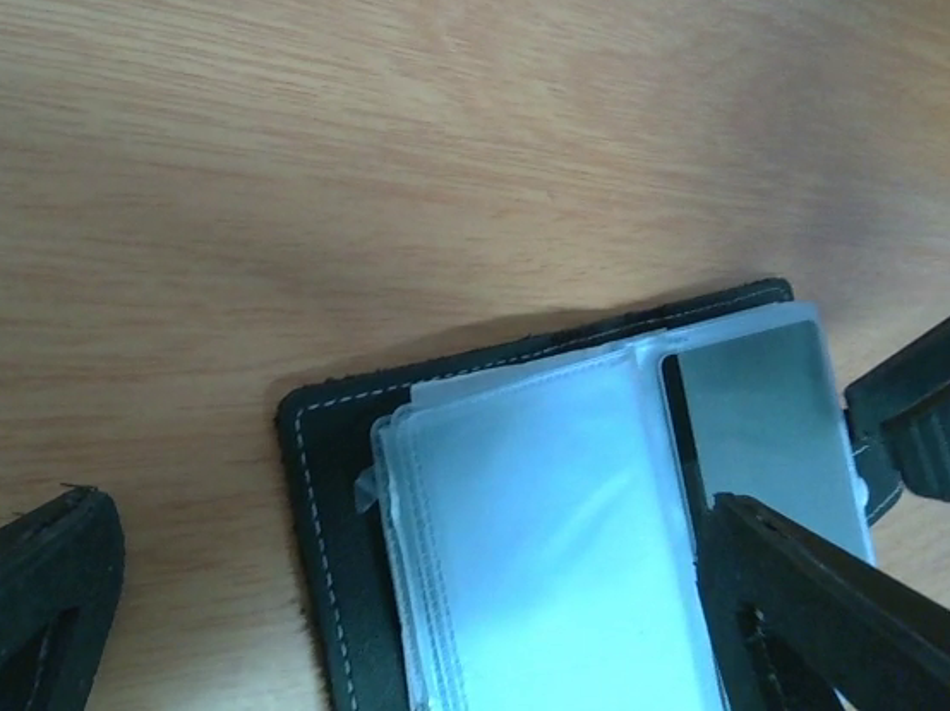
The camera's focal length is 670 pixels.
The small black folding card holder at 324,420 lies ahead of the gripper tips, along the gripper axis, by 0.023 m.
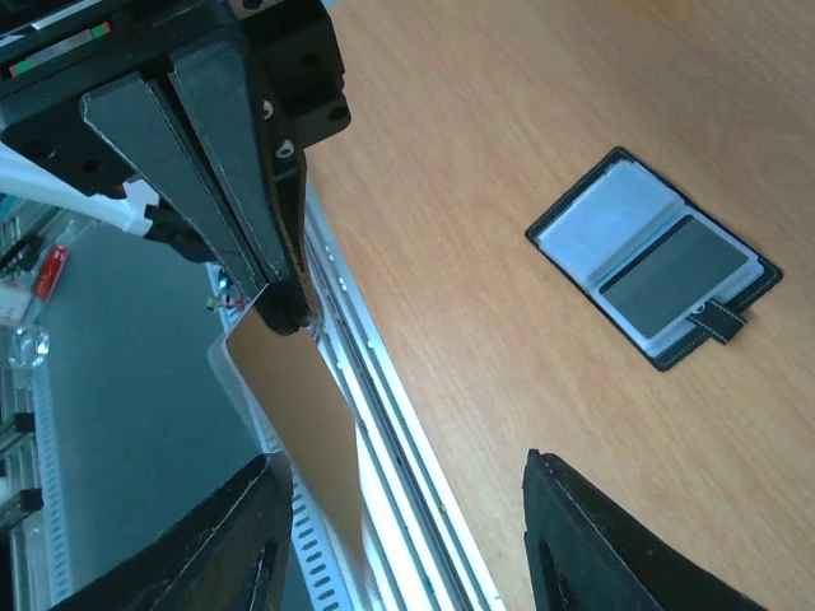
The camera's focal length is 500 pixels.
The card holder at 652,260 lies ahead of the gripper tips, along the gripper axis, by 0.273 m.
